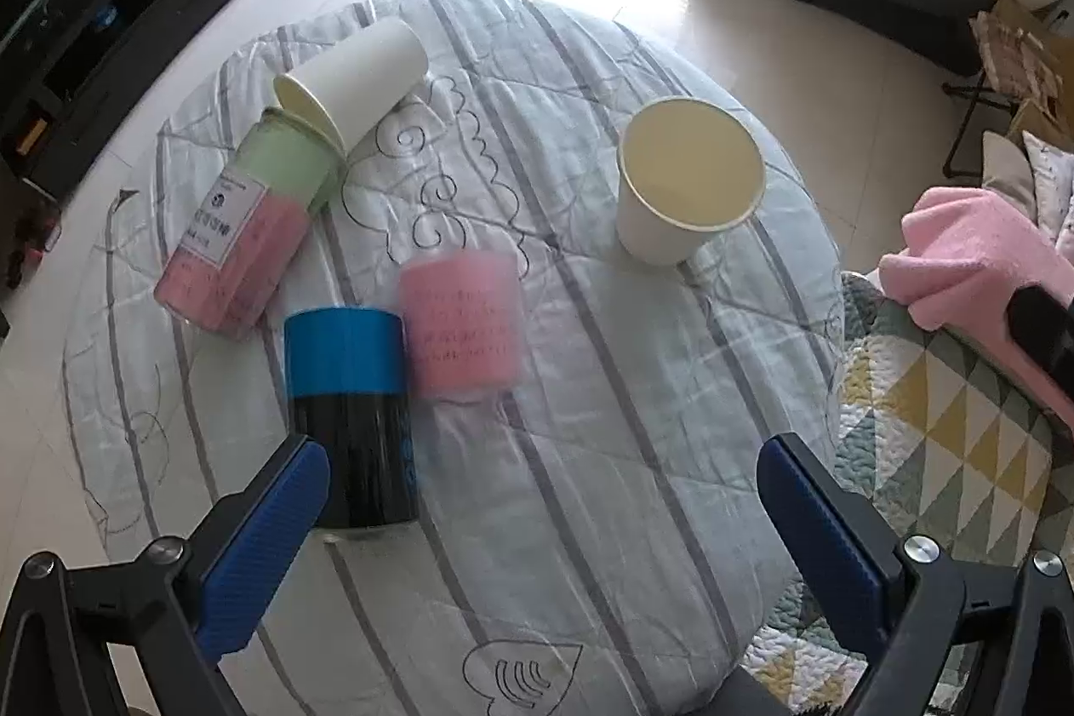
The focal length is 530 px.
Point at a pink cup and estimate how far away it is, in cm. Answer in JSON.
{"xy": [458, 301], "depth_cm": 25.4}
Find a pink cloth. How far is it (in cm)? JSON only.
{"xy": [968, 252], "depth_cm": 54.3}
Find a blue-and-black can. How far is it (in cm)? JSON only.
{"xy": [345, 356], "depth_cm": 24.0}
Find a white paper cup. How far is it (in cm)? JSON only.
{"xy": [363, 75], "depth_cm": 29.9}
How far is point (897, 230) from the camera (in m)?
1.149
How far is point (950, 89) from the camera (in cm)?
129.1
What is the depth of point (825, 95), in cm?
127.6
